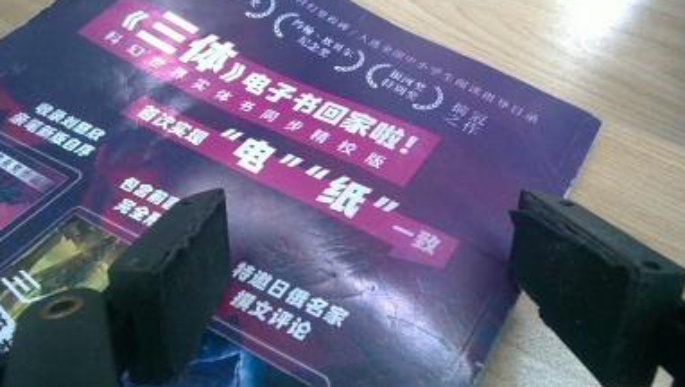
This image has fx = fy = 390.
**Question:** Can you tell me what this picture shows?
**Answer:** A dark purple magazine or book cover with white Chinese text on pink banners lies on a light wooden surface, with black gripper fingers on either side.

**Question:** How far away from the viewer does pixel (189,215) sit (m)? Round it.
**Answer:** Roughly 0.07 m from the viewpoint.

**Question:** Is the magazine @ (316,111) more in the foreground than pixel (259,334)?
**Answer:** Nope.

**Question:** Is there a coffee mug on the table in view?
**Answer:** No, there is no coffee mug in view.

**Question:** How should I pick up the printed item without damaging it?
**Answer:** Grip it gently by an edge, without creasing the cover.

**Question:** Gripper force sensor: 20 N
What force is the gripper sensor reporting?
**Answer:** The gripper force sensor is reporting 20 N.

